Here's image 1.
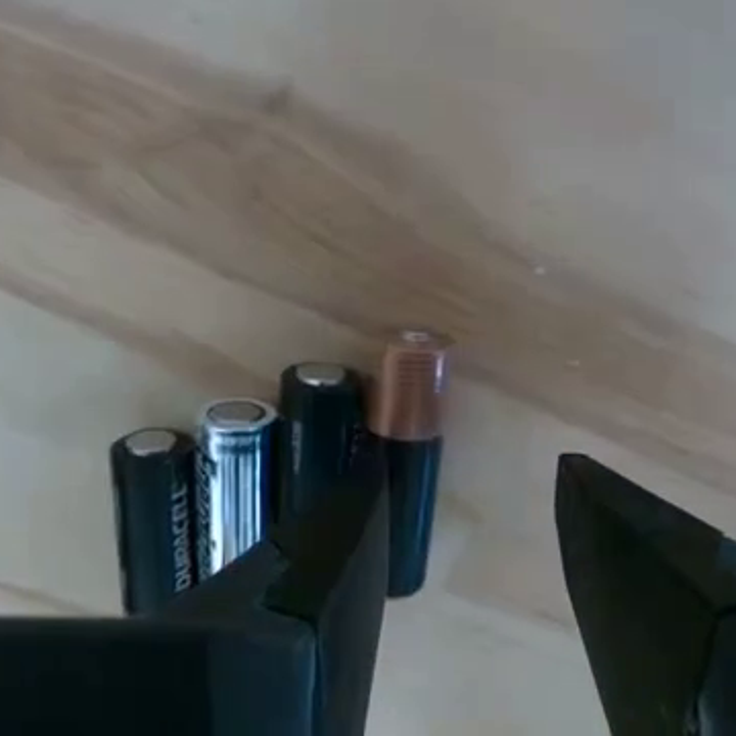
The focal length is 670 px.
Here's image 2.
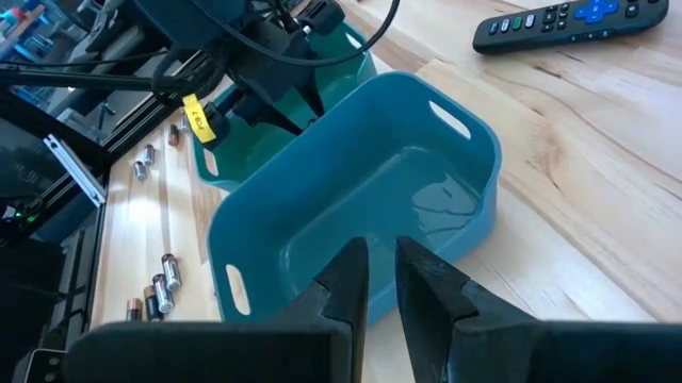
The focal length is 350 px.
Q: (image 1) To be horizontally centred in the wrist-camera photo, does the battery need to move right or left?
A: right
